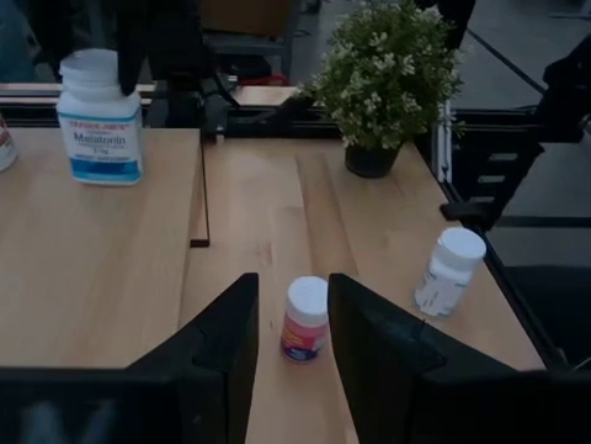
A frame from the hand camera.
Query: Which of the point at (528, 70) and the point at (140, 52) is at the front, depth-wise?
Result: That's the point at (140, 52).
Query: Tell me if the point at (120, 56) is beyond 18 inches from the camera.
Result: No.
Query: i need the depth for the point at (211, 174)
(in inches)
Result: That's 22 inches.
